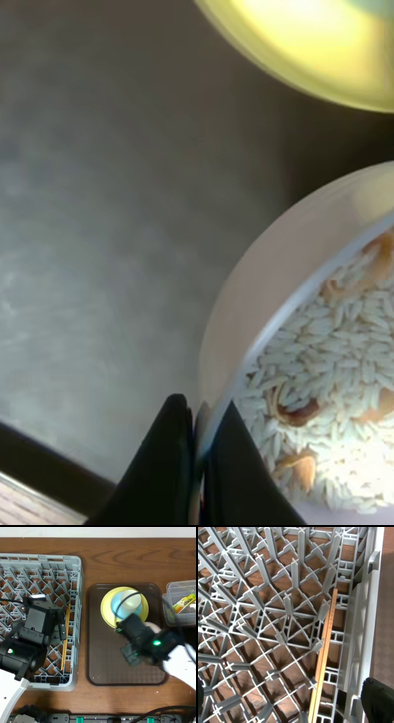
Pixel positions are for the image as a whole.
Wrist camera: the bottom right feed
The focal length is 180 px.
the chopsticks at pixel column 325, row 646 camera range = 28.5 centimetres
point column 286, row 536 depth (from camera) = 35.9 centimetres
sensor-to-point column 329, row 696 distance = 28.9 centimetres
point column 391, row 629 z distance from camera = 31.5 centimetres
